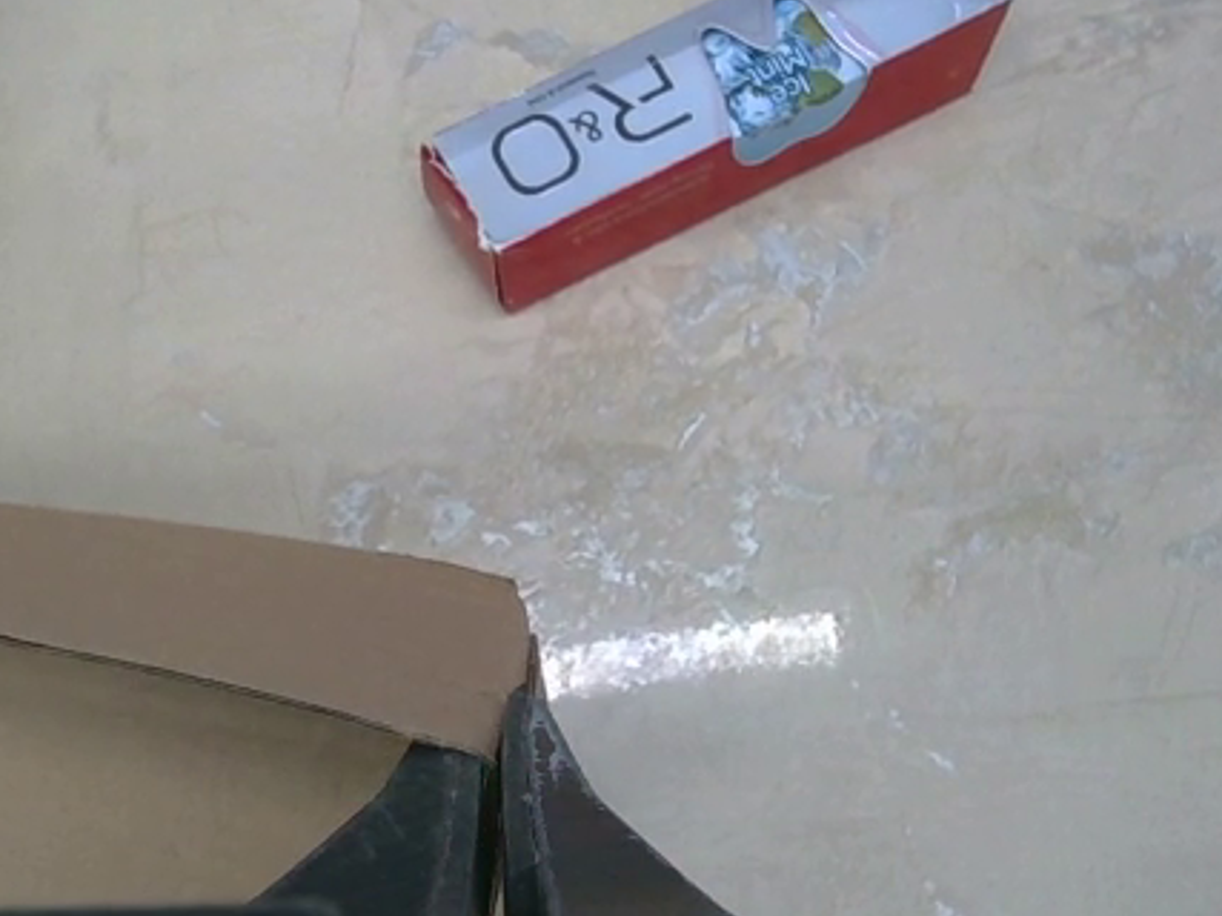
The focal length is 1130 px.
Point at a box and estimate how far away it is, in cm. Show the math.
Pixel: (862, 35)
Edges: (682, 17), (764, 188)
Apparent size = sqrt((764 - 682)**2 + (188 - 17)**2) = 190 px
Physical size ~ 6.0 cm
Depth = focal length * physical size / apparent size = 1130 * 6.0 / 190 = 35.7 cm
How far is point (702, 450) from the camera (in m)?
0.367
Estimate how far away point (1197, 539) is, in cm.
35.5
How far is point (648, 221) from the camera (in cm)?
36.7
